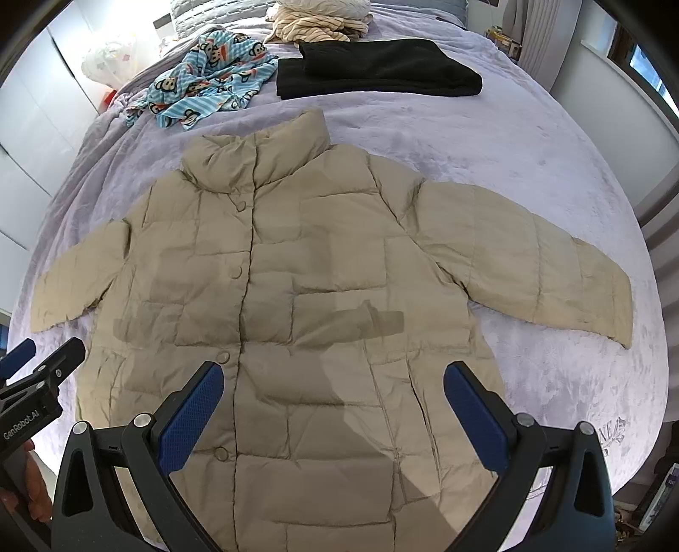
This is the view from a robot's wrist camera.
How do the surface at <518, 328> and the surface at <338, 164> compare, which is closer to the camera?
surface at <518, 328>
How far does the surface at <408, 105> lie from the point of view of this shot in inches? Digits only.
16.7
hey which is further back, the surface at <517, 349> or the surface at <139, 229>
surface at <139, 229>
